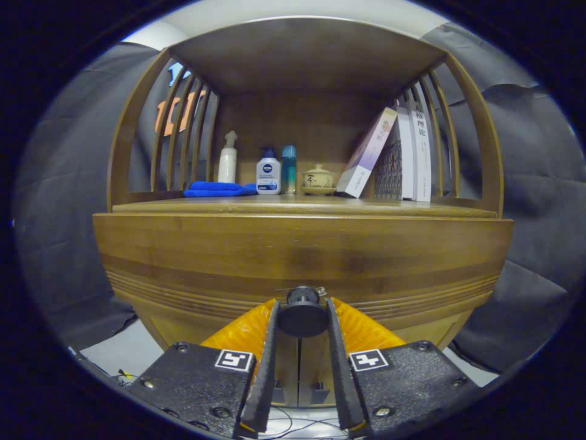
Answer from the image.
Give the depth of the lotion bottle at (268,173) relative to the camera. Measure in inches. Round it. 18in
Give the depth of the white spray bottle at (226,158) relative to the camera. Measure in inches. Round it. 18in
Give the depth of the folded blue cloth at (216,189) relative to the camera. Measure in inches. Round it. 15in
Give the depth of the small lidded cup at (318,178) relative to the camera. Measure in inches. Round it. 17in
Give the depth of the dark round knob at (303,311) relative to the camera. Measure in inches. Round it. 5in
Give the depth of the countertop at (301,207) relative to the camera. Measure in inches. Round it. 6in
Find the distance between the countertop at (301,207) and the folded blue cloth at (216,189). Measure in inches. Round it. 11in
